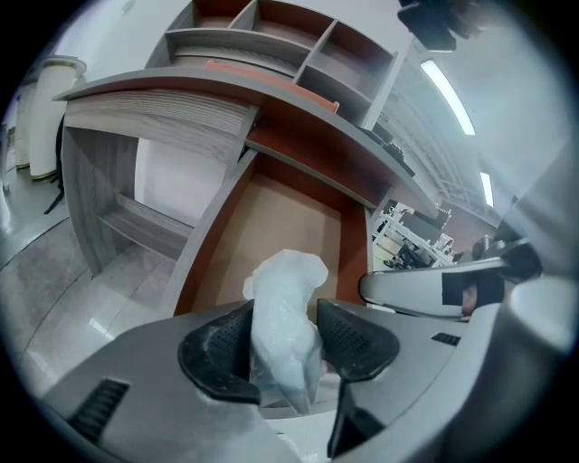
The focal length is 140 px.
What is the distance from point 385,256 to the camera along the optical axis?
87.68 inches

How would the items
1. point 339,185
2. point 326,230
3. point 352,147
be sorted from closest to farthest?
point 352,147 → point 339,185 → point 326,230

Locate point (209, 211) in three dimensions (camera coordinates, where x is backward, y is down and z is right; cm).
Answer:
(-10.2, -1.6, -6.4)

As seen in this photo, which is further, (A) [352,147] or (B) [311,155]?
(B) [311,155]

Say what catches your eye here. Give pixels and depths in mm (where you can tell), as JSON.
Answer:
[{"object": "crumpled white wad", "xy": [287, 276]}, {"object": "open desk drawer", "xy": [276, 221], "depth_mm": 190}]

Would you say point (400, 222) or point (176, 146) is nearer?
point (176, 146)

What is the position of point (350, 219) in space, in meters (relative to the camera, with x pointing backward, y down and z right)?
(-0.216, -0.020, 0.107)

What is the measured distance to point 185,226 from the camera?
44.1cm

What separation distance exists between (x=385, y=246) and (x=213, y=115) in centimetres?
279.3

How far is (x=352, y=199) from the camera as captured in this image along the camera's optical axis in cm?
21.3

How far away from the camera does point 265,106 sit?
11.0 cm

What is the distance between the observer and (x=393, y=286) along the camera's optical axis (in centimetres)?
7.7

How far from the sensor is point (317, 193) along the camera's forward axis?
22.4 cm

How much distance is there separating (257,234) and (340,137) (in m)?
0.147

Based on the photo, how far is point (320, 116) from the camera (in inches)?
3.70

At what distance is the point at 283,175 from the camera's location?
0.671 ft

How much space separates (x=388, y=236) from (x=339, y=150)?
103.84 inches

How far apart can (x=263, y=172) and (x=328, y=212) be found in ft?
0.430
